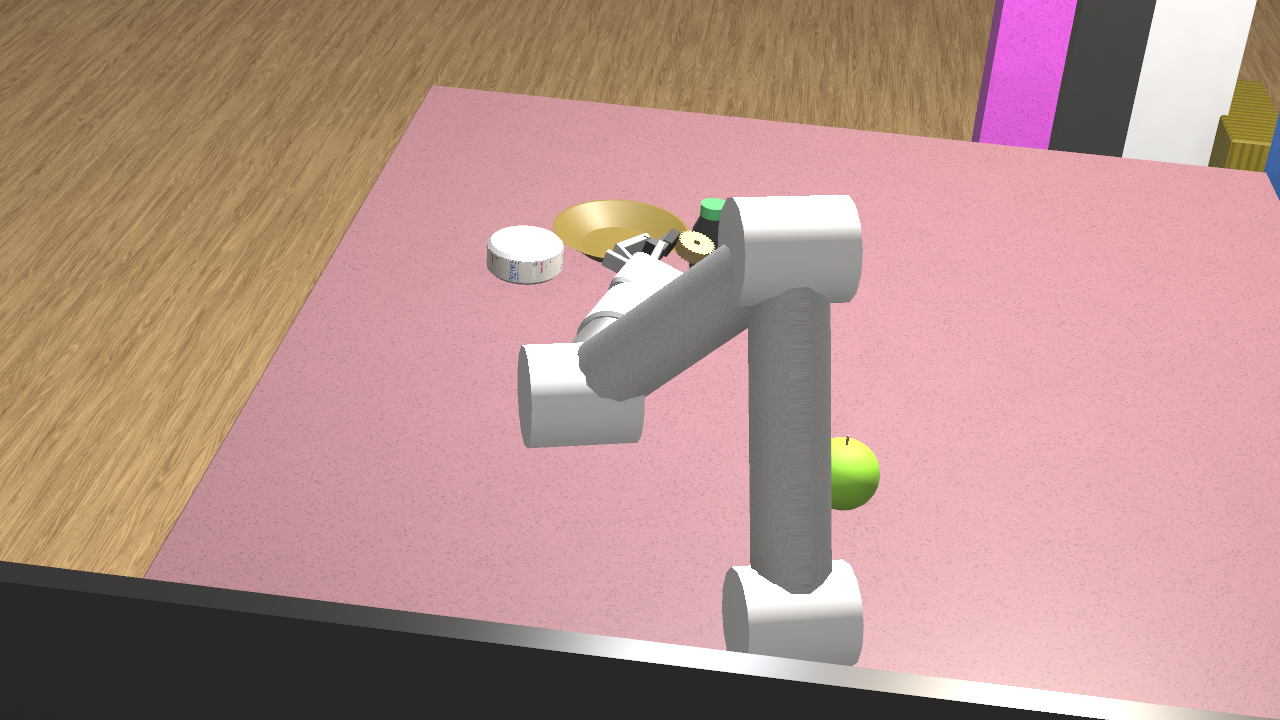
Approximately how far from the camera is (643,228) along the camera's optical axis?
2093mm

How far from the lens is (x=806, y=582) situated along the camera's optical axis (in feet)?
4.24

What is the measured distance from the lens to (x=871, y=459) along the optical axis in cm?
160.5

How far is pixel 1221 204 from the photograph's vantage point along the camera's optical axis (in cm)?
227.9

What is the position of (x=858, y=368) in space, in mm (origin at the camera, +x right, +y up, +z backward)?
(228, -9, -1854)

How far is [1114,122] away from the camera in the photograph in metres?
3.37

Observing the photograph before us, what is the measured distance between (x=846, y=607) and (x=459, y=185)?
1.04m

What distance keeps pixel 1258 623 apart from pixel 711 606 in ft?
1.55

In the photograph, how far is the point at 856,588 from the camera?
4.270 ft

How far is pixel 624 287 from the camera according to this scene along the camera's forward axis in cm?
145.1

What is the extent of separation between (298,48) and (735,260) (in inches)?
146.10

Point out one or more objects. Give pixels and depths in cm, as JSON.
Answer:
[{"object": "plate", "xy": [612, 225], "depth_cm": 209.7}, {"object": "can", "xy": [525, 255], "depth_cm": 195.0}]

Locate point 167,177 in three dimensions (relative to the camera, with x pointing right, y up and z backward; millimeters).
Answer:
(-1071, 414, -4024)

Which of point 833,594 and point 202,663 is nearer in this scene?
point 202,663

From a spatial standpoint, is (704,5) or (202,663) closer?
(202,663)

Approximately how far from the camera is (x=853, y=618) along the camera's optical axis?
4.244ft

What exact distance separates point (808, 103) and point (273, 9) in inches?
61.03

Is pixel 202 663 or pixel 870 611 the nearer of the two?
pixel 202 663
